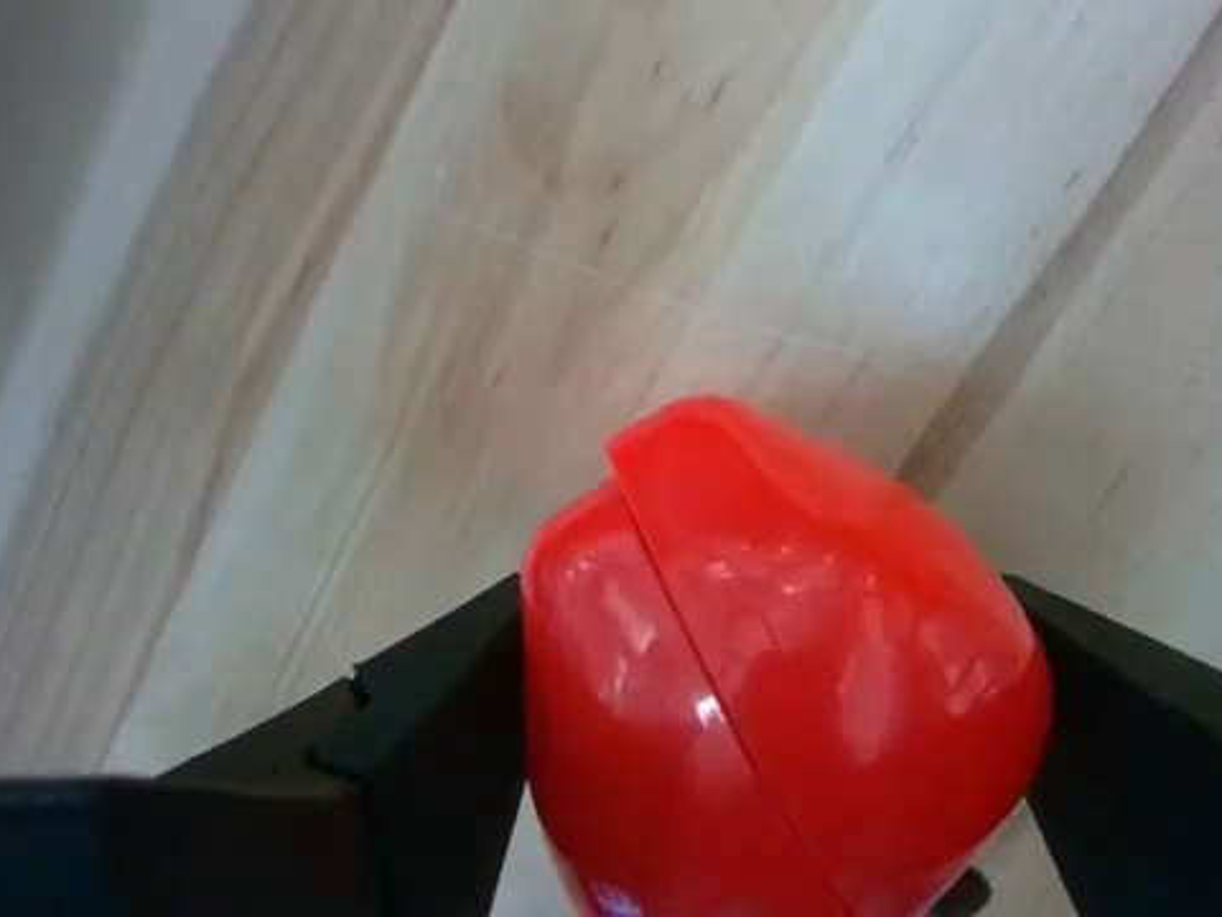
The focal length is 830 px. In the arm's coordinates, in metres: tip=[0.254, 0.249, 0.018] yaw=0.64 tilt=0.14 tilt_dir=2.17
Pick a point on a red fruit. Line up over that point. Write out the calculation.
Red fruit: pixel (785, 694)
Going straight down, the gripper lands at: (762, 611)
Error right in the image ≈ -0.001 m
Error up in the image ≈ 0.004 m
Image right, in the arm's axes = (cos(yaw), sin(yaw)) = (cos(0.64), sin(0.64)) = (0.802, 0.597)
Image up, in the arm's axes = (-sin(yaw), cos(yaw)) = (-0.597, 0.802)
Move = error right * image right + error up * image up = -0.001 * (0.802, 0.597) + 0.004 * (-0.597, 0.802) = (-0.003, 0.003) m
New position = tip + move = (0.254, 0.249) + (-0.003, 0.003) = (0.251, 0.252) m
Length of the move = sqrt((-0.003)^2 + 0.003^2) = 0.004 m
Lined up to begin with (within 0.02 m)? 0.004 < 0.02, so yes
